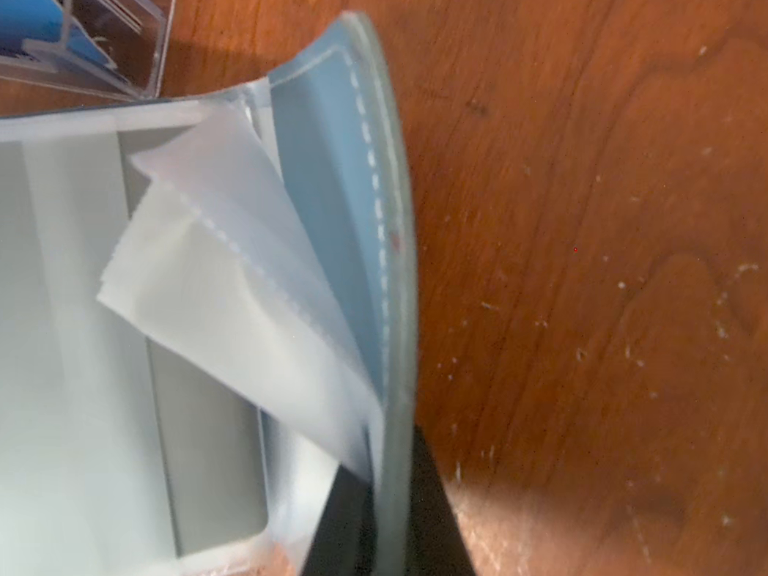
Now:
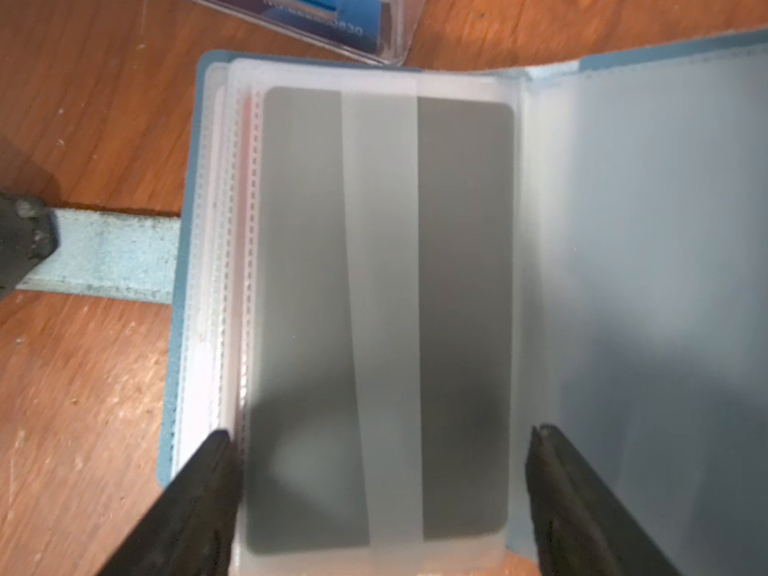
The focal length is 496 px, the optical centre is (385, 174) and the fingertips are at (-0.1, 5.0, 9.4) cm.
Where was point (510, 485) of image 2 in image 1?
[266, 484]
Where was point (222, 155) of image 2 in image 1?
out of view
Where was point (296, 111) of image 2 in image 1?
out of view
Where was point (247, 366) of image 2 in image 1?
out of view
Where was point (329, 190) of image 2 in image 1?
[26, 233]
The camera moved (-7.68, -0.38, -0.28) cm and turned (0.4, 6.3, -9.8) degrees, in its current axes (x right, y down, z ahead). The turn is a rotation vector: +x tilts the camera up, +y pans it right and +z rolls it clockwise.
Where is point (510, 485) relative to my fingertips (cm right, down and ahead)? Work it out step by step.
In image 1: (266, 484)
Lens distortion: small
Corrected for the turn = (266, 484) rotated by (-0.4, -6.3, 9.8) degrees = (152, 471)
Shift in x = 152 - 510 = -358 px
Pixels from centre = 152 - 385 = -233 px
Depth = (focal length * move right - pixels from centre * move ahead) / shift = (496 * (-7.68) - (-233) * (-0.28)) / (-358) = (-3809.28 - 65.24) / (-358) = -3874.52 / (-358) = 10.8 cm
Right of the camera ≈ 2.7 cm
Down from the camera ≈ 6.4 cm
Offset = (right, down, depth) - fingertips = (2.7, 6.4, 10.8) - (-0.1, 5.0, 9.4) = (2.8, 1.4, 1.4) cm
Would closing now pinch that exact spot? maybe
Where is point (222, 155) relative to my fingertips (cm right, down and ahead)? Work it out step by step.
In image 1: out of view, so can't triangulate
Depth ≈ 9.8 cm
Right of the camera = (x - centre x) * depth / focal length = (222 - 385) * 9.8 / 496 = -3.2 cm
Down from the camera = (y - centre y) * depth / focal length = (155 - 174) * 9.8 / 496 = -0.4 cm
Offset = (right, down, depth) - fingertips = (-3.2, -0.4, 9.8) - (-0.1, 5.0, 9.4) = (-3.1, -5.4, 0.4) cm
Would closing now pinch that exact spot? no
